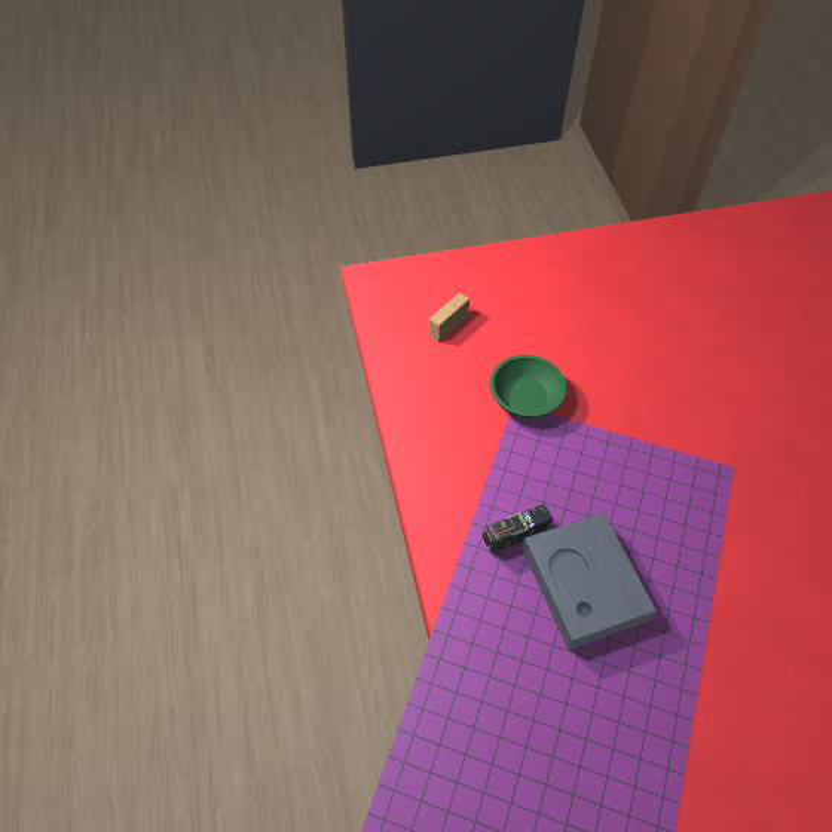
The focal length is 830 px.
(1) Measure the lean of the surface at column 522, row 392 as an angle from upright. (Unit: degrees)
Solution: 90
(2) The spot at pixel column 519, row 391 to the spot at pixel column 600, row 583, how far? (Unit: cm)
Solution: 24.4
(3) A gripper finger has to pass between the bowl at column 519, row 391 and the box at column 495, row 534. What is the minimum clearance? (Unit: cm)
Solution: 10.6
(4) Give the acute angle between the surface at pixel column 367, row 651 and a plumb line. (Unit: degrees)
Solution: 90
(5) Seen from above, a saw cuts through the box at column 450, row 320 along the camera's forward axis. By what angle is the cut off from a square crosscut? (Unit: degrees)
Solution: 49
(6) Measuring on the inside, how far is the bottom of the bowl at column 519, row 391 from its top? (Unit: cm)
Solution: 2.0
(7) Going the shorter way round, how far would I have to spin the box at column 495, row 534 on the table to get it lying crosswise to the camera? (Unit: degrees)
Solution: 23
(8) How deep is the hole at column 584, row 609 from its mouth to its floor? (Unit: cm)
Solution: 0.8
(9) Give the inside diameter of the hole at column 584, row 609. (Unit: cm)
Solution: 1.5
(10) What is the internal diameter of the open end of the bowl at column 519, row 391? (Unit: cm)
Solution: 7.4
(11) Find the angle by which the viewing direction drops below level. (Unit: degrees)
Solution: 56
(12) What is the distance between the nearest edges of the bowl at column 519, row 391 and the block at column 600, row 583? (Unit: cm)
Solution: 12.7
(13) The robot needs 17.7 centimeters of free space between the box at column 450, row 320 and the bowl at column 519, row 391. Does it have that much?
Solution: no
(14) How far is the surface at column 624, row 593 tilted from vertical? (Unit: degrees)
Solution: 90
